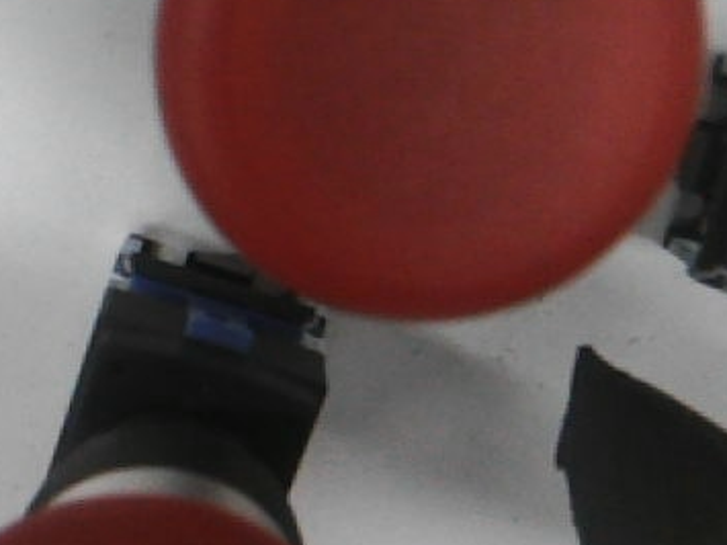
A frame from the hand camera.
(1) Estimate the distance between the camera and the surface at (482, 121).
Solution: 7.2cm.
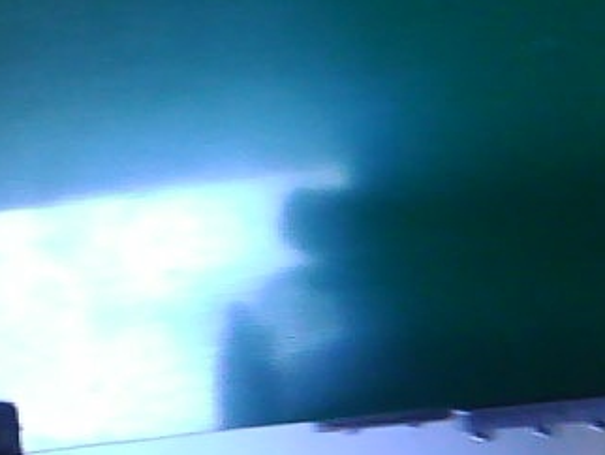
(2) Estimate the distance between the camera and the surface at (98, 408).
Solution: 22.0cm.
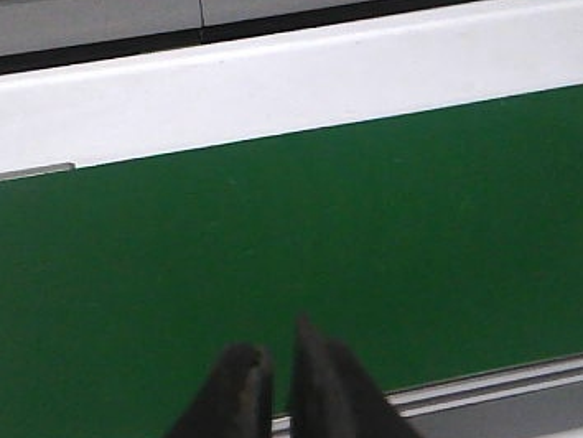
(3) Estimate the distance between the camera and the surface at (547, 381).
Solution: 33.0cm.
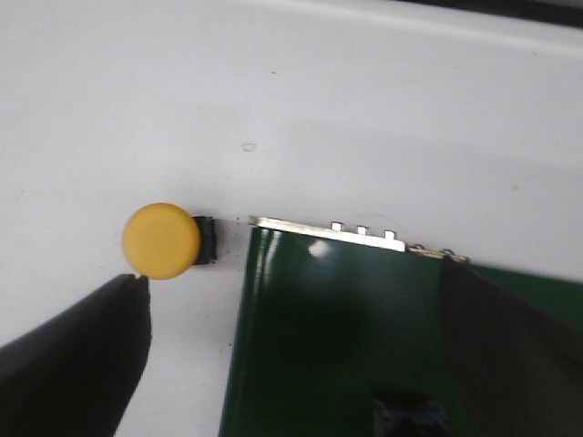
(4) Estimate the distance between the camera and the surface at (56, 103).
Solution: 30.4cm.
